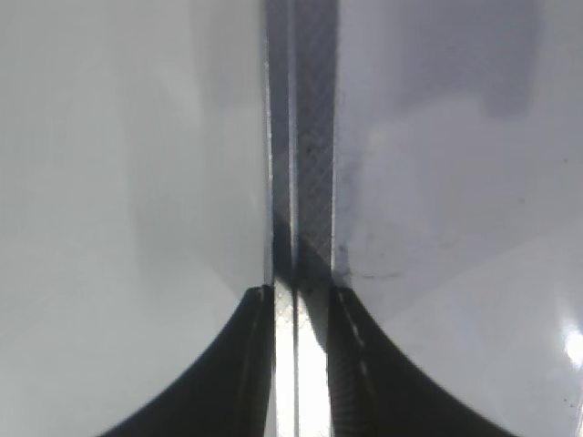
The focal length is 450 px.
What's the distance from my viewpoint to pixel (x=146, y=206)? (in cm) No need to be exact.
11 cm or so.
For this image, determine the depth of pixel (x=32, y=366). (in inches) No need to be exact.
Pixel (x=32, y=366) sits about 5 in away.
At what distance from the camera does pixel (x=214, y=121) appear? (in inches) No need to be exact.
Maybe 4 in.
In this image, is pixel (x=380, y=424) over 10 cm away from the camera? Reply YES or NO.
NO
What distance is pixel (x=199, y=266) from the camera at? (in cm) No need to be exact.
About 12 cm from the camera.
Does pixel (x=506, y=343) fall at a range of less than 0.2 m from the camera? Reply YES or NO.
YES
